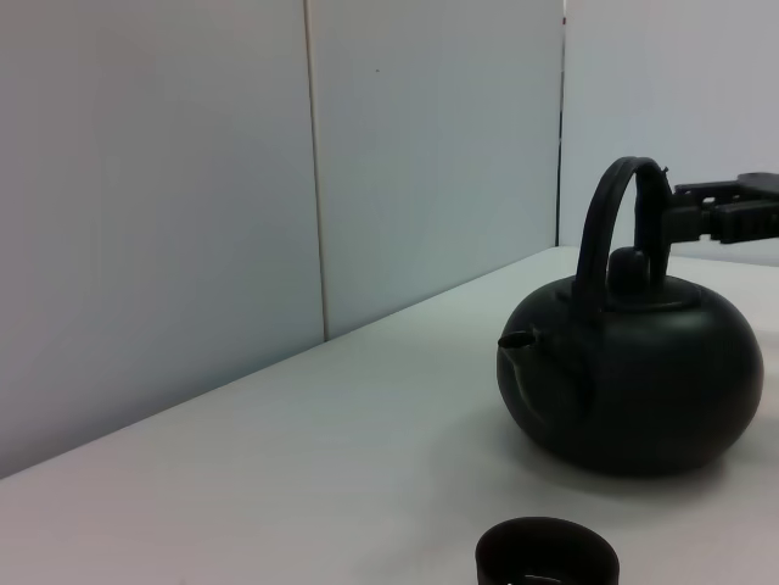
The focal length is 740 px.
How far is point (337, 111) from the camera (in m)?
0.572
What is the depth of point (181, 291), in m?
0.492
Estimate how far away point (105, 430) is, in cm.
46.7
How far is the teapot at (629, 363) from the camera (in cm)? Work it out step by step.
Actual span ≈ 16.1 cm
Edges: (617, 476), (652, 160)
Span in the image = √((652 - 617)² + (476 - 160)²) = 318 px
Distance = focal length × actual span / span in the image = 740 × 16.1 / 318 = 37.5 cm
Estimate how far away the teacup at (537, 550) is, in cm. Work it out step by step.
Actual span ≈ 4.9 cm
Edges: (476, 550), (614, 550)
Span in the image = 614 - 476 = 138 px
Distance = focal length × actual span / span in the image = 740 × 4.9 / 138 = 26.3 cm
